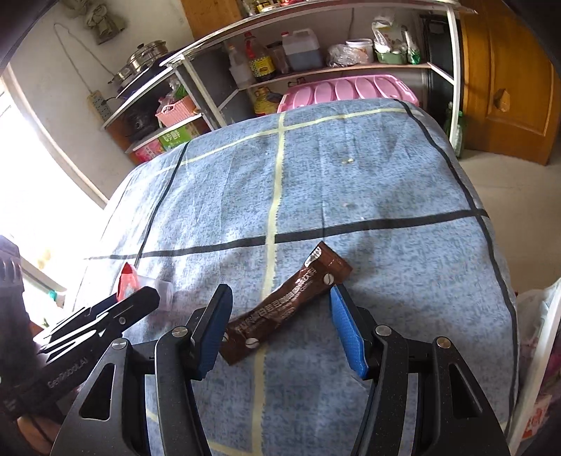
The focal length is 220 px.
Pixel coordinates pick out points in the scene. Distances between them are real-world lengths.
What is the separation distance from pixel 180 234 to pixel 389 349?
204 mm

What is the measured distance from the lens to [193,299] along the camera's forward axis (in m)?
0.154

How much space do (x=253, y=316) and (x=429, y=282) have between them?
10.7cm

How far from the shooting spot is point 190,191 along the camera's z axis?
9.53 inches

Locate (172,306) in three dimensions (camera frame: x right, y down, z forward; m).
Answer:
(-0.089, 0.058, 0.157)

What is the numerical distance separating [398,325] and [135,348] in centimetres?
12.8

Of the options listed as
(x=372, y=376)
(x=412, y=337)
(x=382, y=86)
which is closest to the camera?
(x=372, y=376)

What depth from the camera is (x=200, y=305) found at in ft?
0.489

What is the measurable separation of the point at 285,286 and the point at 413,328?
7.9cm

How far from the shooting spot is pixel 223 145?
0.275 meters

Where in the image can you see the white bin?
(536, 351)

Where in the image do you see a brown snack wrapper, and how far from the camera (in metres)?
(288, 298), 0.121 metres

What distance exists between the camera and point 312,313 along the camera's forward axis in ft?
0.387

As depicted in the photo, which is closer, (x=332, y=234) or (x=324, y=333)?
(x=324, y=333)

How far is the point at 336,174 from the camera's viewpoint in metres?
0.175

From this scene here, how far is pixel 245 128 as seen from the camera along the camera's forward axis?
0.277 m

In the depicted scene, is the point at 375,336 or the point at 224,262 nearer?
the point at 375,336

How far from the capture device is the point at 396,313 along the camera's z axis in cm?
10.1

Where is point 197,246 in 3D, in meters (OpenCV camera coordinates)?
(-0.074, 0.009, 0.186)
